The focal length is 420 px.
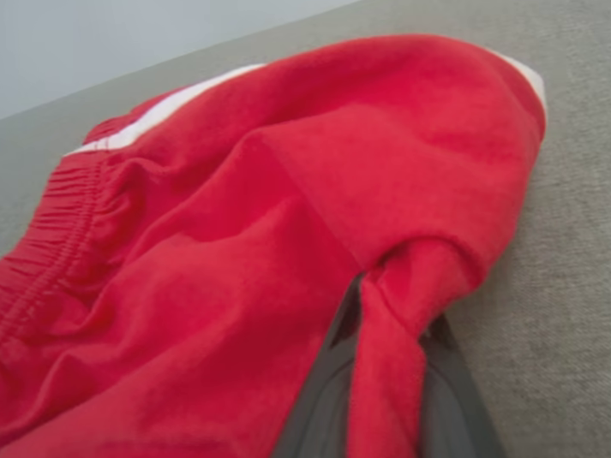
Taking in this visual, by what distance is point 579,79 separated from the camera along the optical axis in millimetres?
150

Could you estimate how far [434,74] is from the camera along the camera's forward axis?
4.28 inches

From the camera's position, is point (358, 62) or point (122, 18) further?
point (122, 18)

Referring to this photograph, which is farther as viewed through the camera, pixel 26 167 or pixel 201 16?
pixel 201 16

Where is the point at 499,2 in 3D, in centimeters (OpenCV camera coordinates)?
(10.3, -12.2, 21.9)

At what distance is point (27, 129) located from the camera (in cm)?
32.1

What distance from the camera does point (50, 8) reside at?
56.3cm

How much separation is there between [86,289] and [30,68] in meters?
0.587

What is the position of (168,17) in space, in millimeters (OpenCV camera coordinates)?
(-149, -237, 542)

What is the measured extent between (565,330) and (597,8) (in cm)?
16.8

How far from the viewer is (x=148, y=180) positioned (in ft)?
0.494

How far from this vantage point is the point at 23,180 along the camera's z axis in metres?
0.264

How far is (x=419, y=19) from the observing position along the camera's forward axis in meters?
0.240

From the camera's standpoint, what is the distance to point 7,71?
2.072 ft

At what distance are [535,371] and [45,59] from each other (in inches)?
26.71

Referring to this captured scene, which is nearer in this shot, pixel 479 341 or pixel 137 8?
pixel 479 341

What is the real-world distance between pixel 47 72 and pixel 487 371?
2.223 feet
